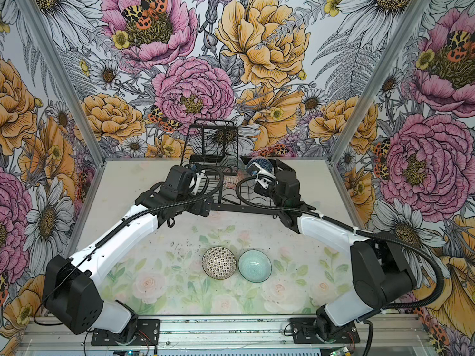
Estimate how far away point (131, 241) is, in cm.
50.5
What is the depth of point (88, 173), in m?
1.170
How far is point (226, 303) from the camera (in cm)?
81.1
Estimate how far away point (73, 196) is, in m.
1.039
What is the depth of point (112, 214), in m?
1.039
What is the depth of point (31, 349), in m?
0.731
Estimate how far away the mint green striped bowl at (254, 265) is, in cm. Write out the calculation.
Edge pixels: (237, 265), (271, 265)
True size ≈ 11.7 cm
Size in the image = 271 - 237 = 34 px
Focal length ≈ 240 px
Depth = focal length · true size / size in the image = 240 · 11.7 / 34 = 82.6 cm
